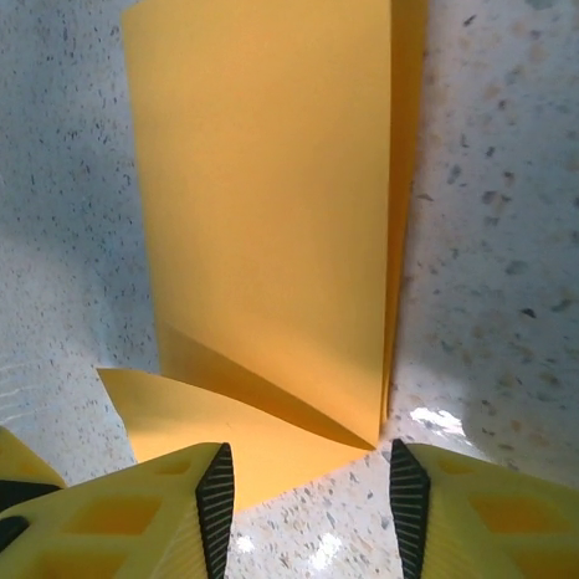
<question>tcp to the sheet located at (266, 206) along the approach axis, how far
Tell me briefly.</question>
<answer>51 mm or so.</answer>
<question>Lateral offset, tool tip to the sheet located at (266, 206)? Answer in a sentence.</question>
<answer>My estimate is 11 mm left.</answer>
